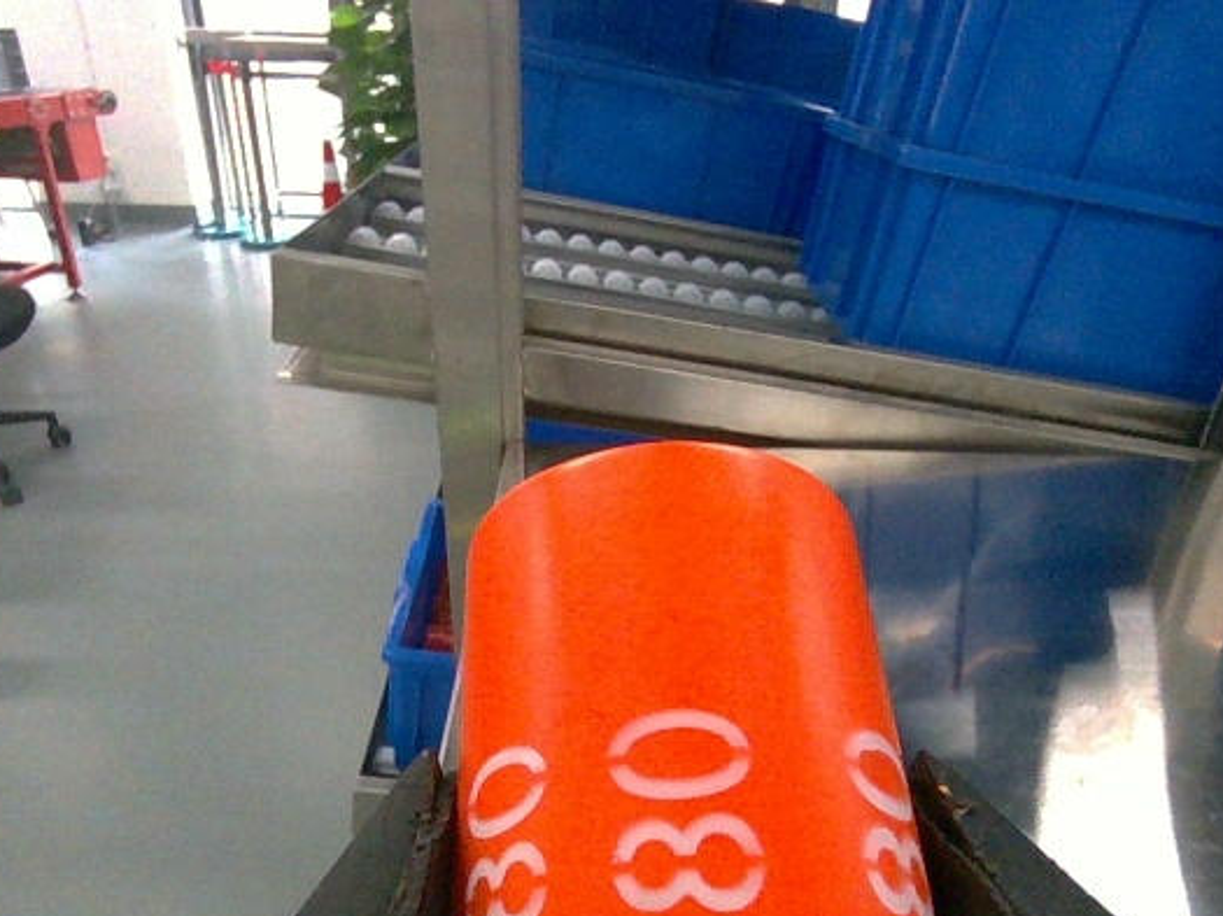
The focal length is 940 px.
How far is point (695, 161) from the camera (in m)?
1.156
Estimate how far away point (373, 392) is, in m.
0.764
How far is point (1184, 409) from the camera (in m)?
0.779
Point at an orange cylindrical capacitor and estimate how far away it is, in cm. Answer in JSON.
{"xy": [660, 586], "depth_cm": 8.5}
